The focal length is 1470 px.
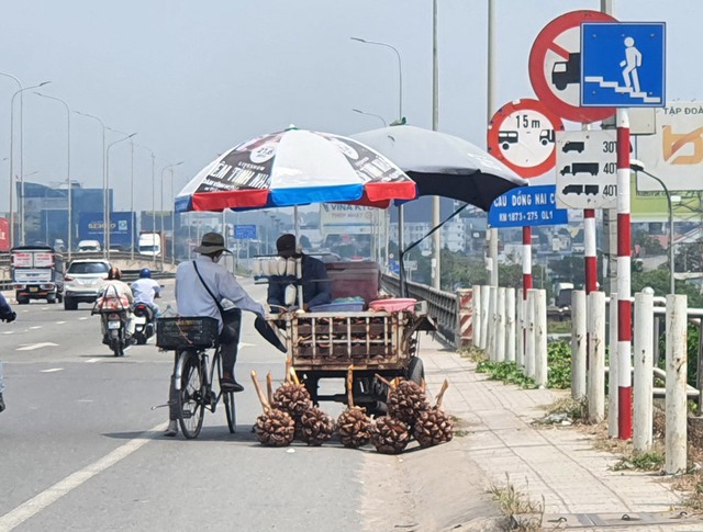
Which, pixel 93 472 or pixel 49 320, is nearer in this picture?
pixel 93 472

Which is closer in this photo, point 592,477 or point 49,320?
point 592,477

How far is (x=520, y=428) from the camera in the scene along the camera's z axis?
12711mm

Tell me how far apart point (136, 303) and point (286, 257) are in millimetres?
14585

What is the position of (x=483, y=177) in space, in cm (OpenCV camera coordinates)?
(133, -90, 1477)

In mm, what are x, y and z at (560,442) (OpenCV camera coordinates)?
(1625, 1374, 11383)

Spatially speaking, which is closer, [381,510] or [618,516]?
[618,516]

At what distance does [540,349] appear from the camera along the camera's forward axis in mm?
16688

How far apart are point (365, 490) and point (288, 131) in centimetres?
406

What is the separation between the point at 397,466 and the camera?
11.3 m

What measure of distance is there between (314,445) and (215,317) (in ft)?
4.79

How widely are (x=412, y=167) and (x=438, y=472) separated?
348 cm

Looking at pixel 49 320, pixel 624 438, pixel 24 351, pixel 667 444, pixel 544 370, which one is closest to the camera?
pixel 667 444

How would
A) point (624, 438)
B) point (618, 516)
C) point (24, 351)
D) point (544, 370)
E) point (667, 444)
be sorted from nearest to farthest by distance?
1. point (618, 516)
2. point (667, 444)
3. point (624, 438)
4. point (544, 370)
5. point (24, 351)

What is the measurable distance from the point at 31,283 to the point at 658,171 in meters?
27.3

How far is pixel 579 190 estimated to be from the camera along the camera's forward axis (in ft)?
38.2

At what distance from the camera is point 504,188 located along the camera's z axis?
14828 mm

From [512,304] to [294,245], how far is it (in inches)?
304

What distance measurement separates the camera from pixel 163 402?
1653cm

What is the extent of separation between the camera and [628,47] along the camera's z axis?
1023 cm

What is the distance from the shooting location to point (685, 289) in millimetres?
33844

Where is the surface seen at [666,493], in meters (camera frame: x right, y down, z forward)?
(1.81, 1.30, 8.41)

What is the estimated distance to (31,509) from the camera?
884cm
